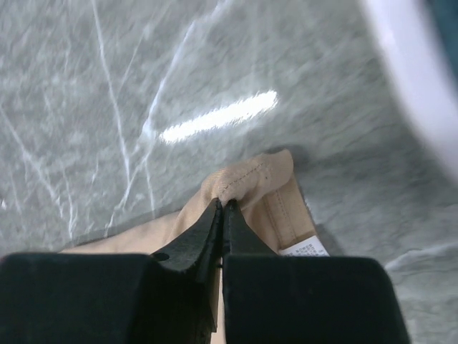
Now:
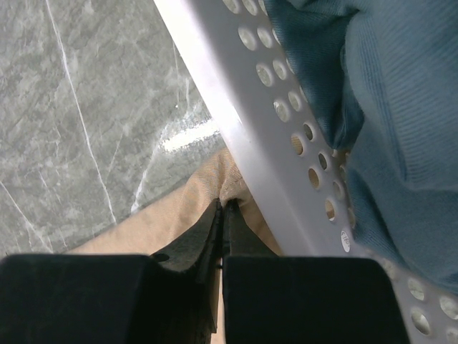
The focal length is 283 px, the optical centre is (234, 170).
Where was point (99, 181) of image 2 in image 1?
[109, 97]
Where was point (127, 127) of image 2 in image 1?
[148, 28]
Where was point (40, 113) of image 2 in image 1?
[51, 20]
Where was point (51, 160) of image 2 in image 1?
[58, 75]
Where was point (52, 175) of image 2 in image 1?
[58, 94]
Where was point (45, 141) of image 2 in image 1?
[53, 53]
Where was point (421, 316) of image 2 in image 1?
out of view
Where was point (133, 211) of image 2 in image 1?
[144, 129]
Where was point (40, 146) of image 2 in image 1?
[47, 60]
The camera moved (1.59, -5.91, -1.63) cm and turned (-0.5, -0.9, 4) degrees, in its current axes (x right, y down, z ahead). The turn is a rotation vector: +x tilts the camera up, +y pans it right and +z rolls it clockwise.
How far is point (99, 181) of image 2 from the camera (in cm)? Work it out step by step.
Match in image 1: (109, 97)
Lens distortion: small
With the camera's turn undone = (109, 97) rotated by (0.5, 0.9, -4) degrees = (109, 104)
Shift in y = 104 - 181 = -77 px
Pixels from centre = 104 - 170 = -66 px
Depth = (focal length * move down - pixels from centre * move ahead) / shift = (283 * (-5.91) - (-66) * (-1.63)) / (-77) = (-1672.53 - 107.58) / (-77) = -1780.11 / (-77) = 23.1 cm
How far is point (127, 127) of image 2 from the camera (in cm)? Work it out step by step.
Match in image 1: (148, 28)
Lens distortion: small
With the camera's turn undone = (148, 28) rotated by (0.5, 0.9, -4) degrees = (143, 32)
Shift in y = 32 - 127 = -95 px
Pixels from centre = 32 - 170 = -138 px
Depth = (focal length * move down - pixels from centre * move ahead) / shift = (283 * (-5.91) - (-138) * (-1.63)) / (-95) = (-1672.53 - 224.94) / (-95) = -1897.47 / (-95) = 20.0 cm
